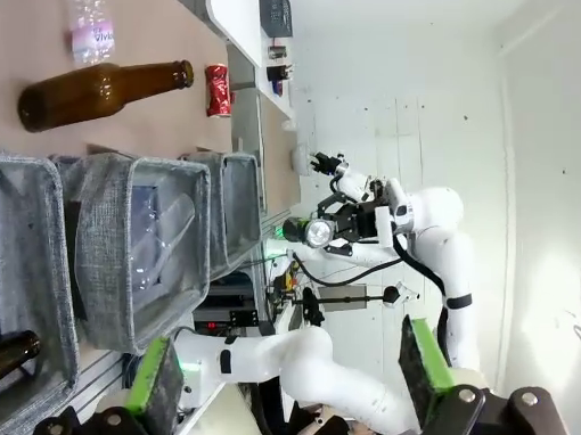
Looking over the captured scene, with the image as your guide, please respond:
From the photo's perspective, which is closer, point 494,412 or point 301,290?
point 494,412

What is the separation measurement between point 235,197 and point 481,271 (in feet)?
10.22

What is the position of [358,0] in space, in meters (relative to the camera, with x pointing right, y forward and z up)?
(0.525, 2.821, 1.660)

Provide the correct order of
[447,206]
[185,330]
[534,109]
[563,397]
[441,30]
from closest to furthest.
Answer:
[447,206]
[185,330]
[563,397]
[534,109]
[441,30]

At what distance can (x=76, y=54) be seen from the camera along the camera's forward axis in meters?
0.43

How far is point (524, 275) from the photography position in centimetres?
304.9

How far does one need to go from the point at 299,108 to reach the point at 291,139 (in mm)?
1138

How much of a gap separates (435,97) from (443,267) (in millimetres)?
2946

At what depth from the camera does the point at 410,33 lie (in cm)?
327.2

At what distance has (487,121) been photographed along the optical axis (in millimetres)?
3237

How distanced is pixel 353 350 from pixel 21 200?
12.581ft

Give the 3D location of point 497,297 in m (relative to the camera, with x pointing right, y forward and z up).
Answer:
(1.925, 3.443, -0.733)

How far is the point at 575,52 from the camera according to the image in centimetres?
188.2

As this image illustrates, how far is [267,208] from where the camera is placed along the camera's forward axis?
1.96 meters

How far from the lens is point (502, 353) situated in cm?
346.5

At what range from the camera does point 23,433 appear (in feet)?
0.81

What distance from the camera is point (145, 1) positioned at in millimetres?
619

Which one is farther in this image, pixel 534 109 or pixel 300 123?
pixel 300 123

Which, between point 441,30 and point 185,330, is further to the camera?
point 441,30

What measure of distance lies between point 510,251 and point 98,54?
12.044 ft

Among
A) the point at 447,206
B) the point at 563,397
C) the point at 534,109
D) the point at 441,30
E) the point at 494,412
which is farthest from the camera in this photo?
the point at 441,30

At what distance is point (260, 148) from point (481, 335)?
2936 millimetres

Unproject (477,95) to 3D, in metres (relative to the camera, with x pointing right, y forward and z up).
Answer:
(1.630, 3.219, 1.069)
